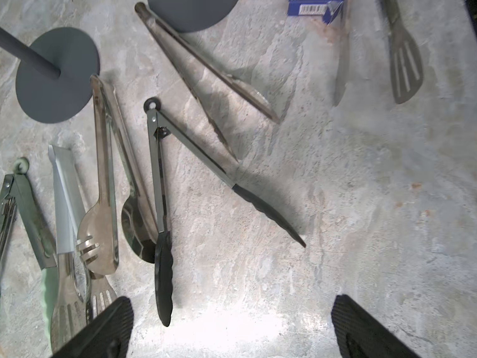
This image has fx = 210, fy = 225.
shift to point the jaws at the slotted utensil at pixel <404, 65> (m; use signs: + is right and up) = +0.198, +0.096
gripper advance to level with the slotted utensil at pixel <404, 65> (m) = 0.213
